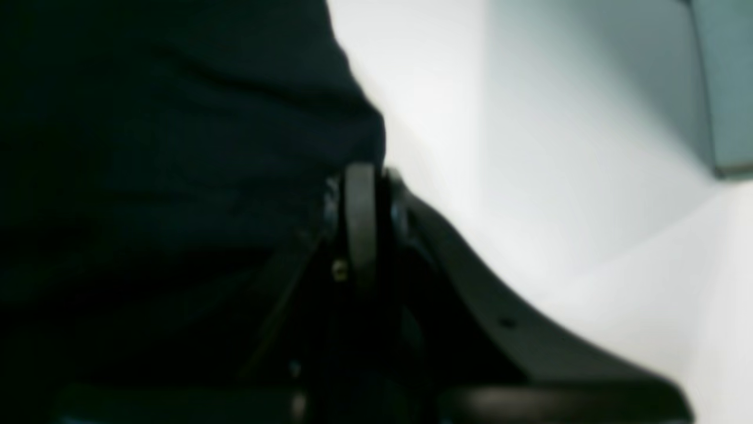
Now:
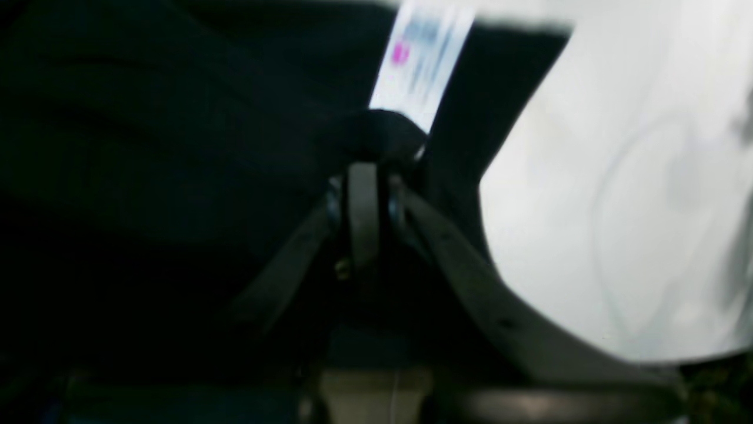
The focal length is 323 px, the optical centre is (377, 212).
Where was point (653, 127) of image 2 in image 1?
out of view
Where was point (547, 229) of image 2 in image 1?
out of view
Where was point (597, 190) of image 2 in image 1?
out of view
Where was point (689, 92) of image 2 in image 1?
out of view
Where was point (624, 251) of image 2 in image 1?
out of view
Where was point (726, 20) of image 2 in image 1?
[730, 396]
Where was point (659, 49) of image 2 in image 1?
out of view
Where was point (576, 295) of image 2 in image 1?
out of view
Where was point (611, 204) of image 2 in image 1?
out of view
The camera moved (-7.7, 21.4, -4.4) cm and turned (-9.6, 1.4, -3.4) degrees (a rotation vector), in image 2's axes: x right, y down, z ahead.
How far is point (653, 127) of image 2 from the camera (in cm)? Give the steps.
Match in image 1: out of view, so can't triangulate
Estimated depth ≈ 22.2 cm
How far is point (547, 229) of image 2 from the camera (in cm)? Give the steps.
Match in image 1: out of view, so can't triangulate
Estimated depth ≈ 21.2 cm
